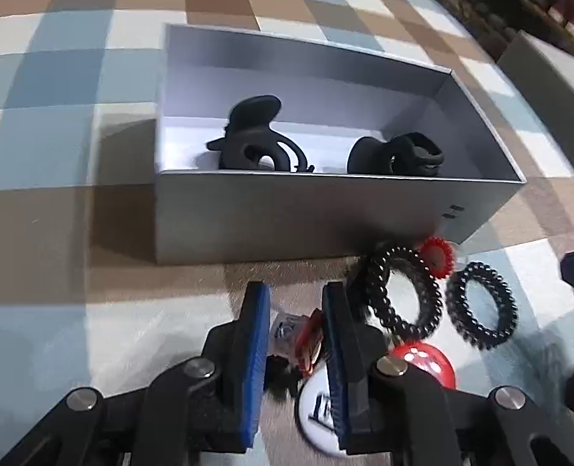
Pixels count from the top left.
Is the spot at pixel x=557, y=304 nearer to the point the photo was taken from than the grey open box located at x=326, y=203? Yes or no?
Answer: no
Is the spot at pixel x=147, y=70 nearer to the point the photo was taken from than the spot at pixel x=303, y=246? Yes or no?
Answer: no
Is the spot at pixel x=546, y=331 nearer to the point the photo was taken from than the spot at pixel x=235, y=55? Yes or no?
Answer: no
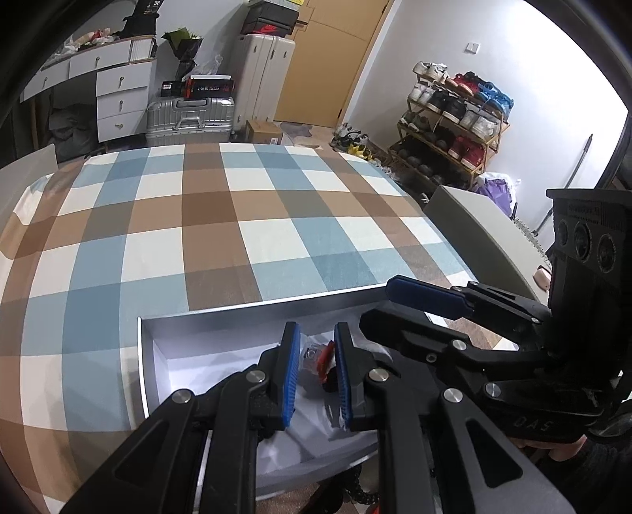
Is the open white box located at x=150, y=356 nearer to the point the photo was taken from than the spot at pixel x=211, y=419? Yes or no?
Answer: no
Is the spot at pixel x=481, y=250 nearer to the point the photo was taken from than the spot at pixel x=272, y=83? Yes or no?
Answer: yes
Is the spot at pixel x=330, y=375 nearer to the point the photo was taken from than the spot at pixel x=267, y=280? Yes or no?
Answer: yes
